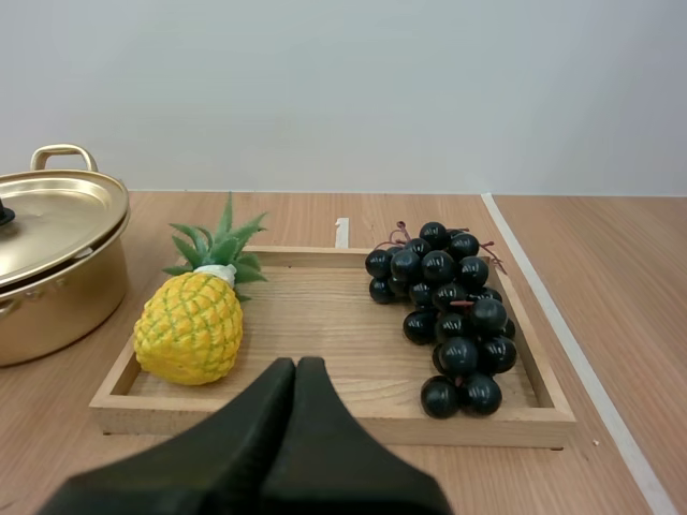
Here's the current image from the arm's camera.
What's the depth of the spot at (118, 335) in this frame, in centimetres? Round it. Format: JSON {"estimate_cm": 30}
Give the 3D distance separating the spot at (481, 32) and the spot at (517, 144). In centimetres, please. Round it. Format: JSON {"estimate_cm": 12}
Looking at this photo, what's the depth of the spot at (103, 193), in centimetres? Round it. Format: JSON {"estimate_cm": 32}
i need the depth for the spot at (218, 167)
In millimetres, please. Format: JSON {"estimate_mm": 477}
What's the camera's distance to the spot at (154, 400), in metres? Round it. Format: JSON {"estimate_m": 0.23}
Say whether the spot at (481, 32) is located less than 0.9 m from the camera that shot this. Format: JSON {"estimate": true}
